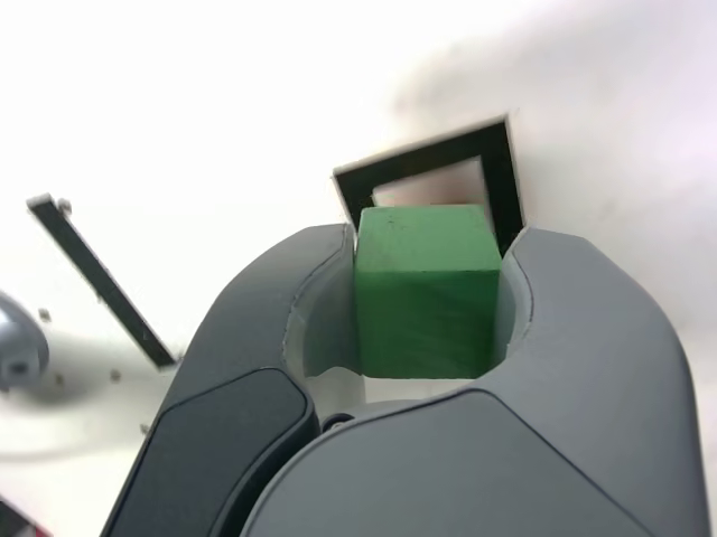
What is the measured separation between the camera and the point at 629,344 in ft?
0.224

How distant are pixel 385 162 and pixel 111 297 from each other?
0.706 ft

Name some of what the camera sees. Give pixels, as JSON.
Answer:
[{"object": "green cube", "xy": [427, 293]}]

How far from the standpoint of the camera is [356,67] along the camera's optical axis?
0.218m

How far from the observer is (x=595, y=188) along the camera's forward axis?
24.3cm

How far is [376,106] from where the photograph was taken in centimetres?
22.7

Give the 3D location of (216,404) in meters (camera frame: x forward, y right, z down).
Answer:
(0.070, -0.022, 0.022)

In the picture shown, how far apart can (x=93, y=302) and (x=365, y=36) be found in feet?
0.843

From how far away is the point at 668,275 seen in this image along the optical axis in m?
0.270

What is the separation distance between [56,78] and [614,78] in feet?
0.941

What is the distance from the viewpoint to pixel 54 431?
1.304 ft

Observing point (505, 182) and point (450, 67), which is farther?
point (505, 182)

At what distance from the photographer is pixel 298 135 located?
238 millimetres

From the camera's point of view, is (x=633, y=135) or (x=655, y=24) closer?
(x=655, y=24)

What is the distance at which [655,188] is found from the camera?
241 mm

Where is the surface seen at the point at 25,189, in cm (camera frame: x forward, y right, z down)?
(26.6, -20.3, -4.9)

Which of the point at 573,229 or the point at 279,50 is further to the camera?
the point at 573,229

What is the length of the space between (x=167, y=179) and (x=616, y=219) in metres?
0.264
